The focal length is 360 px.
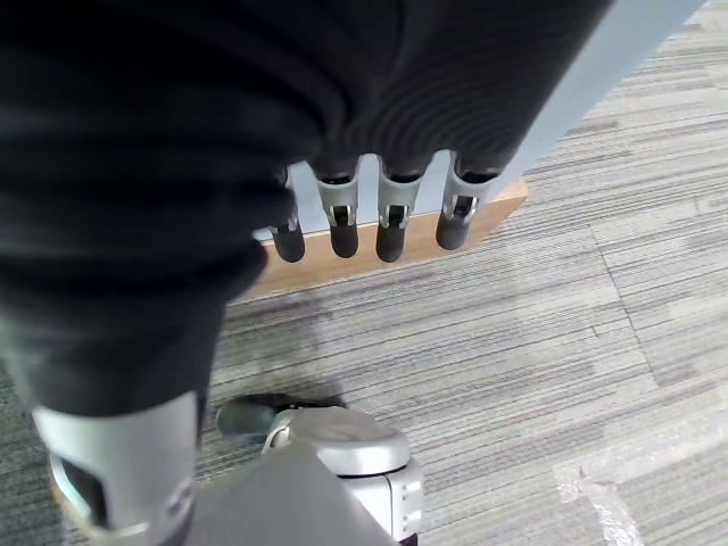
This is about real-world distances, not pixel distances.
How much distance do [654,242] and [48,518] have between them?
1.085 m

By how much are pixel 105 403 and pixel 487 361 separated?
0.616m

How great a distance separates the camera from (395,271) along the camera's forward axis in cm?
62.1

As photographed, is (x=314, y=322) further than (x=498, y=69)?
Yes

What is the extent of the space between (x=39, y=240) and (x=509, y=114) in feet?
0.302

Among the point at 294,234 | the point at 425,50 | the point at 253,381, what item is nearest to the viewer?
the point at 425,50

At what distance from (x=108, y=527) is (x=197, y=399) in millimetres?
33

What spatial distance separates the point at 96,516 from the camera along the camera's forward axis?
73 mm

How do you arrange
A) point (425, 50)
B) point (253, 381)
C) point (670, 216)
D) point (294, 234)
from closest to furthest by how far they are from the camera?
point (425, 50) → point (294, 234) → point (253, 381) → point (670, 216)

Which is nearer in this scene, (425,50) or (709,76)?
(425,50)

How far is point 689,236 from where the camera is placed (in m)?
0.695

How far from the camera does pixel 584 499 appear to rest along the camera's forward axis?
0.572 meters

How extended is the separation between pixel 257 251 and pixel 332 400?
52.8cm

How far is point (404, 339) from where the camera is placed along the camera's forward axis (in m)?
0.597

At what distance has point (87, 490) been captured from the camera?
6.9 centimetres

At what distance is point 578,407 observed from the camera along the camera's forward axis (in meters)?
0.600

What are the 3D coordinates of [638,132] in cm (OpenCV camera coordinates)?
(60.6, -32.8, 74.4)

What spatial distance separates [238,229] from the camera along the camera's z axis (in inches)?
2.38

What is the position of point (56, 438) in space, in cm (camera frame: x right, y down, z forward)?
(-5.1, 2.6, 6.3)

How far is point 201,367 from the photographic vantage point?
0.242ft

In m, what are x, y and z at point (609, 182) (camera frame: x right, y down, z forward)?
(0.513, -0.211, 0.704)

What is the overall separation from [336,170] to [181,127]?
61mm

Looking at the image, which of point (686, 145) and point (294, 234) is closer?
point (294, 234)
